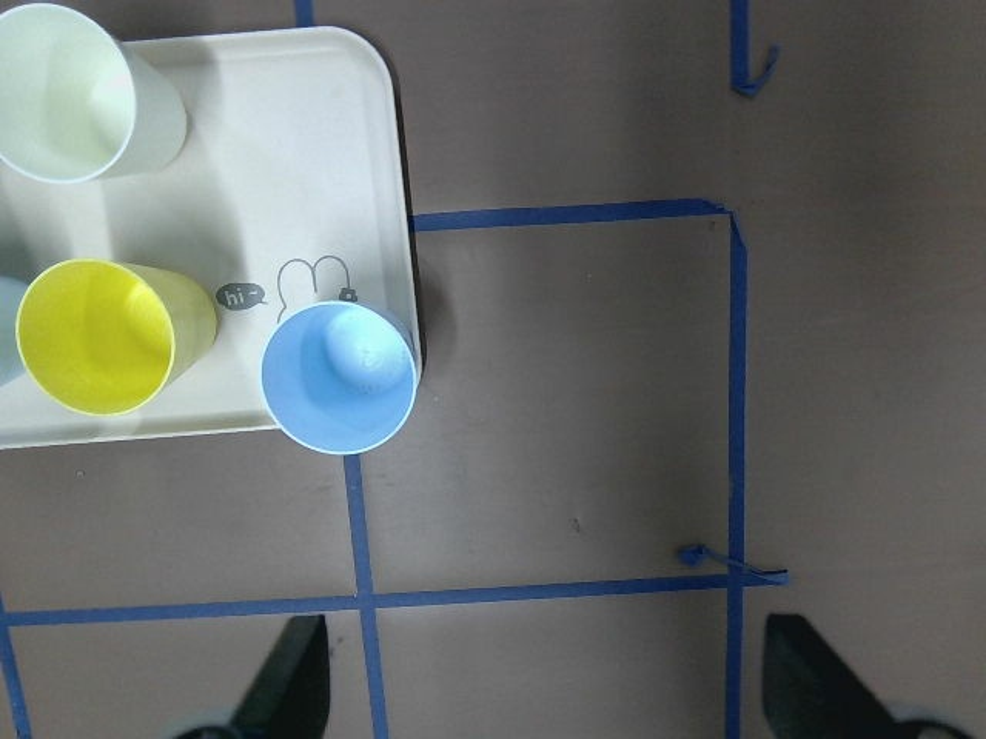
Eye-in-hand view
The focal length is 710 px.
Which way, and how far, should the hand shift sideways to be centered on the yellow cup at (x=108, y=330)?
Left by 23.1 cm
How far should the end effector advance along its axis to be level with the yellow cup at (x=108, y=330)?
Approx. 24.4 cm
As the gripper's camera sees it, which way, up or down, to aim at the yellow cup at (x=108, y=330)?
Up
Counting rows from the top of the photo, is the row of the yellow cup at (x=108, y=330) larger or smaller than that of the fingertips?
Smaller
